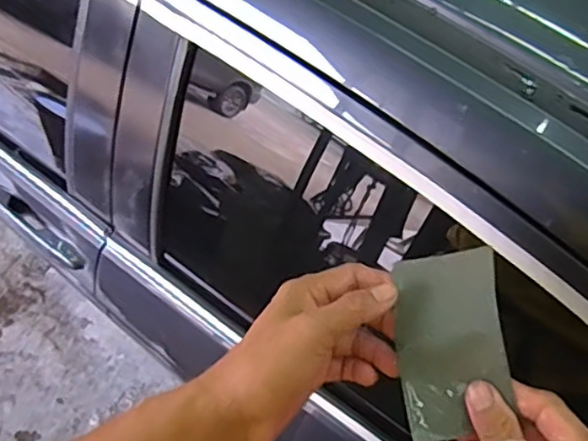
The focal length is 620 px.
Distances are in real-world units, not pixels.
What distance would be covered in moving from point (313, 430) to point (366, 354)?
97.7cm

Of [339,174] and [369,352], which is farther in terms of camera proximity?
[339,174]

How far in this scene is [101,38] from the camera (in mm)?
747

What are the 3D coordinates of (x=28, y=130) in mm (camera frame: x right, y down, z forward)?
(-1119, -384, 2717)

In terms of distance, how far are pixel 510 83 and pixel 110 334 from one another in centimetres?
167.7

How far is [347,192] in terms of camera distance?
188.3 centimetres

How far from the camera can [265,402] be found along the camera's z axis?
0.386 metres

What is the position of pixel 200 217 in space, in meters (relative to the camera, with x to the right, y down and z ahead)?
(-0.304, -0.009, 2.078)

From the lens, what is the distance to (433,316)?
400 millimetres

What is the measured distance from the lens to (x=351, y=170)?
73.63 inches

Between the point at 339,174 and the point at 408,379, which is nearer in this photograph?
the point at 408,379

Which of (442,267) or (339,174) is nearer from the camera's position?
(442,267)

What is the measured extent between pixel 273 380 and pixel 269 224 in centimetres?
159.0

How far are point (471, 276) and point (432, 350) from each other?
54 mm

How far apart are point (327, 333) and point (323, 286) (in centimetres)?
4.4

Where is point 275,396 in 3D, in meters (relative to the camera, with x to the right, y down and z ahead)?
(-0.011, 0.107, 0.387)

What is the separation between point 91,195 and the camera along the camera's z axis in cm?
96.2

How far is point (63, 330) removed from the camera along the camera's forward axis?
77.61 inches

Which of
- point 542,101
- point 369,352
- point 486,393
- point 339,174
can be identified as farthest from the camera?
point 339,174

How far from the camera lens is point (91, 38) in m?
0.749

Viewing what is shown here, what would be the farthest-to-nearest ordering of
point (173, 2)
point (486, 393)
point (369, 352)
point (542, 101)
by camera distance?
point (173, 2) > point (542, 101) > point (369, 352) > point (486, 393)

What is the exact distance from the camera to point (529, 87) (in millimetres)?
492
